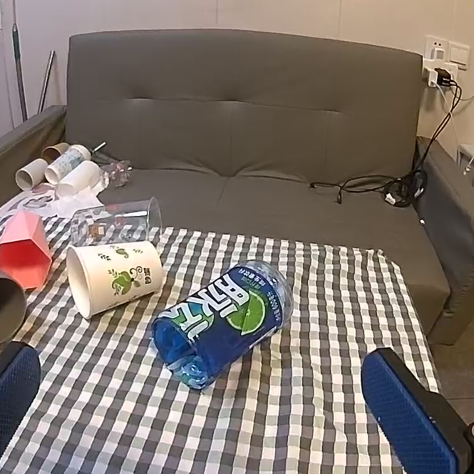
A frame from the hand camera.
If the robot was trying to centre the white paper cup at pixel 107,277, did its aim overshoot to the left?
No
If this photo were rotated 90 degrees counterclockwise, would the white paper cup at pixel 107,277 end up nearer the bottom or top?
Bottom
